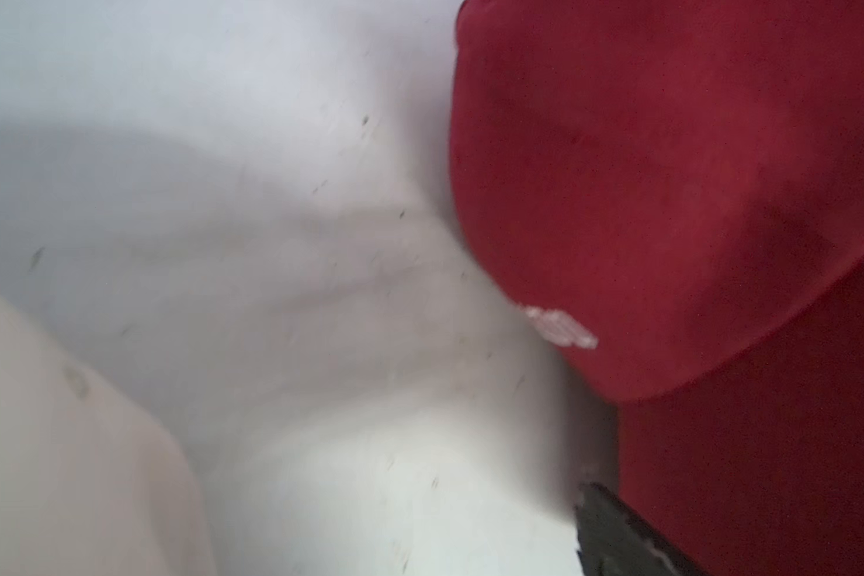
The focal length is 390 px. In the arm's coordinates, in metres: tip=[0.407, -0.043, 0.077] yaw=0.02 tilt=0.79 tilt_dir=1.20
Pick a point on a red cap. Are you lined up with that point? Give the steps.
Red cap: pixel (781, 83)
Going straight down, the gripper lands at: (333, 469)
Gap right in the picture ≈ 0.054 m
Gap up in the picture ≈ 0.078 m
Picture right, in the arm's axes = (cos(yaw), sin(yaw)) = (cos(0.02), sin(0.02)) = (1.000, 0.020)
Picture up, in the arm's axes = (-sin(yaw), cos(yaw)) = (-0.020, 1.000)
Move = gap right × picture right + gap up × picture up = 0.054 × (1.000, 0.020) + 0.078 × (-0.020, 1.000) = (0.052, 0.079) m
Target = tip + move = (0.407, -0.043) + (0.052, 0.079) = (0.459, 0.036) m
Distance to move = √(0.052² + 0.079²) = 0.095 m
Lined up (within 0.02 m)? 0.095 ≥ 0.02, so no
